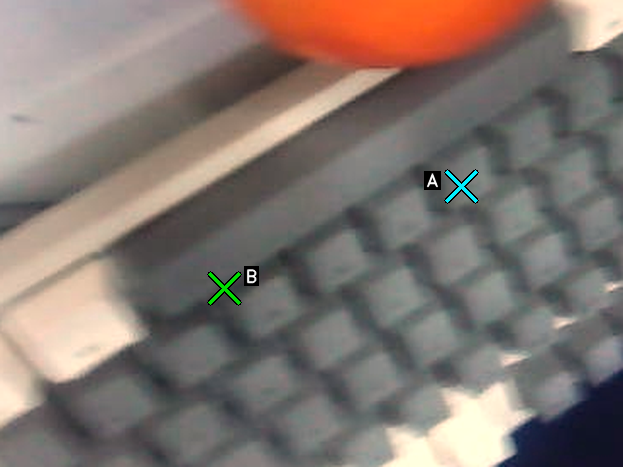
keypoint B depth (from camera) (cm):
16
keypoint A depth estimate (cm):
18
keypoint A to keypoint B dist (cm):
6
